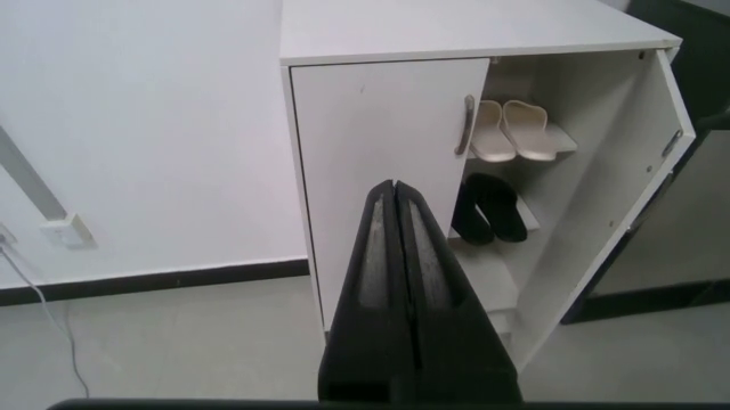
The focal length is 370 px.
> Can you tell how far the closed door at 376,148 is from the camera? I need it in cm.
~56.7 centimeters
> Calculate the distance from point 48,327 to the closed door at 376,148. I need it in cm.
~120.3 centimeters
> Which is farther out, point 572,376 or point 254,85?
point 572,376
